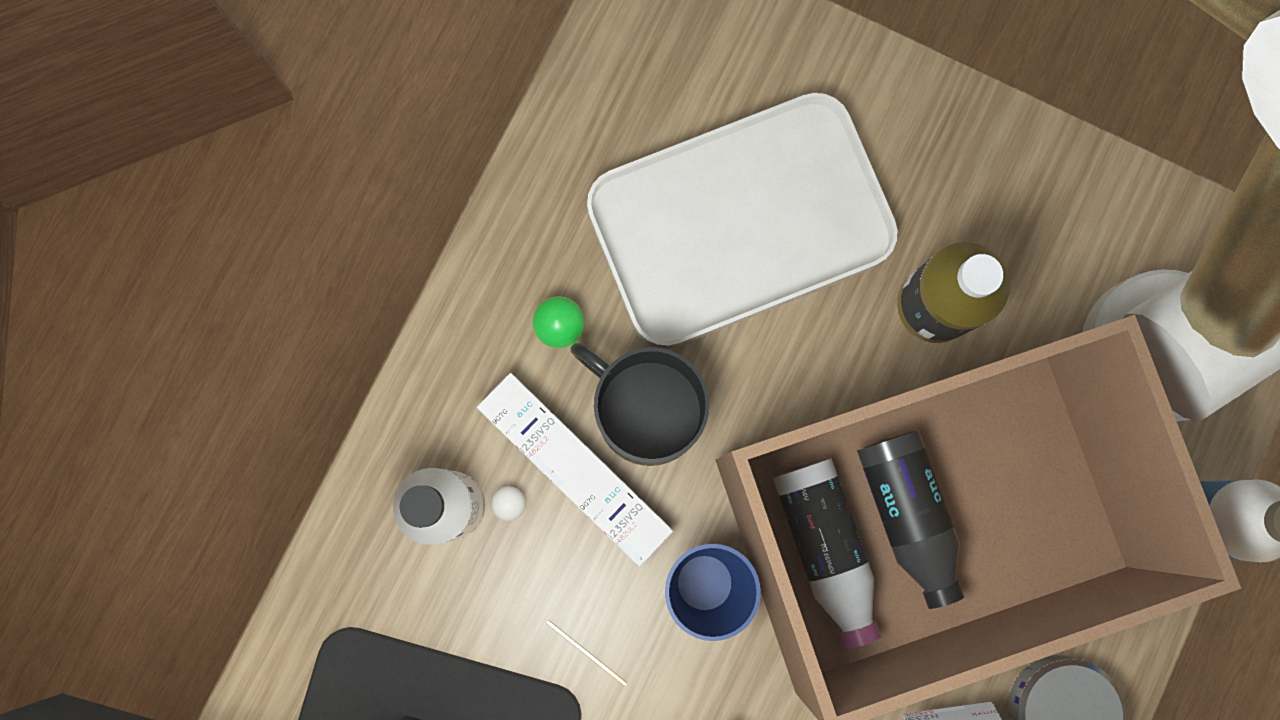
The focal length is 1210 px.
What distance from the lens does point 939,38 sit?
173.7 centimetres

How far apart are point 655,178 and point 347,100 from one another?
84.5 centimetres

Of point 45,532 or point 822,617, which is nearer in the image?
point 822,617

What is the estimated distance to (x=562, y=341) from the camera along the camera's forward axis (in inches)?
38.61

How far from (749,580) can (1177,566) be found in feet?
1.039

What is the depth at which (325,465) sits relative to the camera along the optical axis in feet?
5.453

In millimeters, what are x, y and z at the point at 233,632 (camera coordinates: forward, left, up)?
(1636, 551, -369)

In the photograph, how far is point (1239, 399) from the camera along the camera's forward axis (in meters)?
1.012

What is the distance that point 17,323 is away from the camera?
5.520ft

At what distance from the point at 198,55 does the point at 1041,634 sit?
3.902 feet

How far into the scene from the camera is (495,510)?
3.196ft

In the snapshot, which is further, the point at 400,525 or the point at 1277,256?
the point at 400,525

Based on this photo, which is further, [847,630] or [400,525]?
[847,630]

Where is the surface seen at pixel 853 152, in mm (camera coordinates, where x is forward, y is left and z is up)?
(1031, -183, 177)

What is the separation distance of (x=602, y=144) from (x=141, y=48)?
2.289 ft

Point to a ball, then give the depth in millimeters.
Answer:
(558, 322), 973 millimeters

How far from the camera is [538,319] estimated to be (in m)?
0.979

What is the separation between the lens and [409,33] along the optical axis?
1.734m
